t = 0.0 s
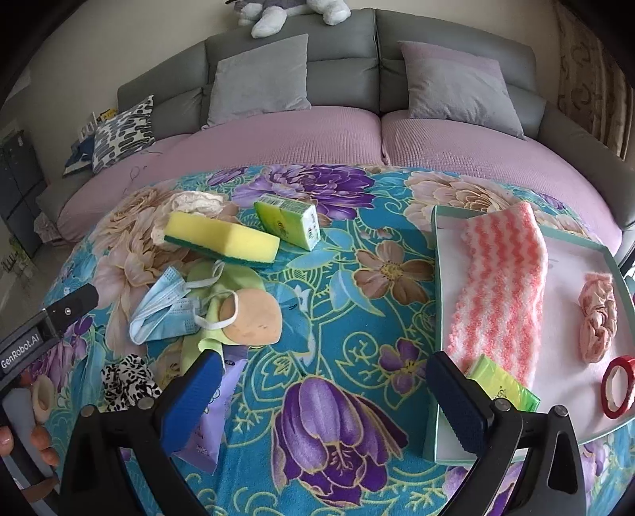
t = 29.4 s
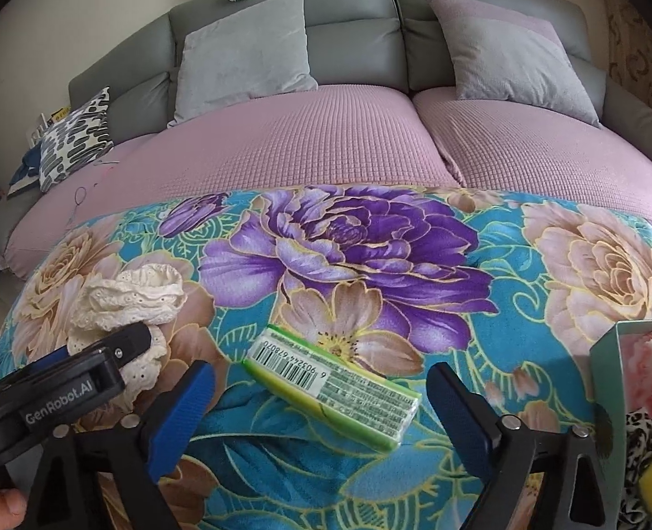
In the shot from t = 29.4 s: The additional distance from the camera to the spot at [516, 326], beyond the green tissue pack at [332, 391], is 4.7 cm.
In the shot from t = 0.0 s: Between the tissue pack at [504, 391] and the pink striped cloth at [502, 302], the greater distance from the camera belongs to the pink striped cloth.
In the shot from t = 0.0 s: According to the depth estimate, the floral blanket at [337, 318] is 19.4 cm from the camera.
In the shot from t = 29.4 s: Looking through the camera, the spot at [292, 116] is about 41.3 cm away.
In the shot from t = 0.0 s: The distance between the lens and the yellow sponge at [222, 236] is 16.9 cm.
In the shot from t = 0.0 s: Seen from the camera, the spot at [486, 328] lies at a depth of 15.4 cm.
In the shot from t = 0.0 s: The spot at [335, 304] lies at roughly 20.2 cm from the camera.
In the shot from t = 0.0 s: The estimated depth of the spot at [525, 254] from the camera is 16.3 cm.
